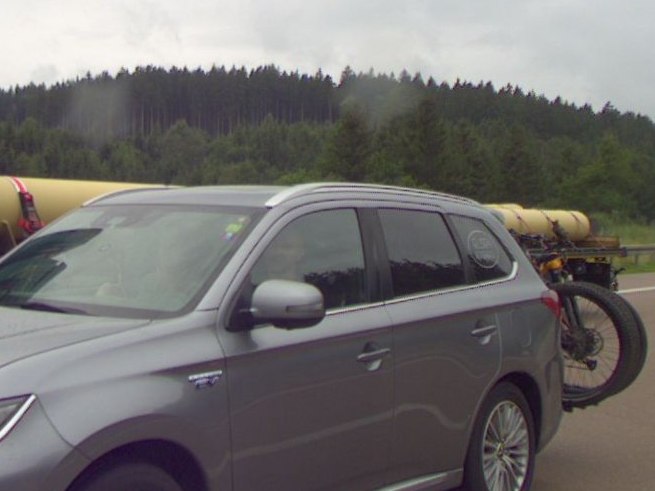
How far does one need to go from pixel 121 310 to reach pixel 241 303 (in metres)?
0.50

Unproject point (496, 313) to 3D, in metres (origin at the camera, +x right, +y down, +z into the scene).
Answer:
(0.78, 0.32, 5.21)

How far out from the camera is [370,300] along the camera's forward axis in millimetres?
4900

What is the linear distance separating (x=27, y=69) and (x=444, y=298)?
170 inches

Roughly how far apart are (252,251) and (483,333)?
1.22m

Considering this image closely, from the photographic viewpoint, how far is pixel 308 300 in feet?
13.6

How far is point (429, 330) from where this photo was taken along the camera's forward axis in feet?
15.9

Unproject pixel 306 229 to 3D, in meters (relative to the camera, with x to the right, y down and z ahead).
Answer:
(-0.10, -0.07, 4.50)

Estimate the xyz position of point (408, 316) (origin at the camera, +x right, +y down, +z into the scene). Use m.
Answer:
(0.33, 0.30, 4.63)

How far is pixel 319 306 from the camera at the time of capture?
13.7 ft

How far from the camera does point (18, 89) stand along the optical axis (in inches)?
299

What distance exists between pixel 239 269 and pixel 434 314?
3.62 ft

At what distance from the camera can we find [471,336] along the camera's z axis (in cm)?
518

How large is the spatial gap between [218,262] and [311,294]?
5.33 feet

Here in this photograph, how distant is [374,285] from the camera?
16.2 feet

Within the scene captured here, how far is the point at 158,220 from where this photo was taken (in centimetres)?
529

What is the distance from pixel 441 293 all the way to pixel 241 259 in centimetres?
109

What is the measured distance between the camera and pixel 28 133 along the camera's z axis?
7669mm
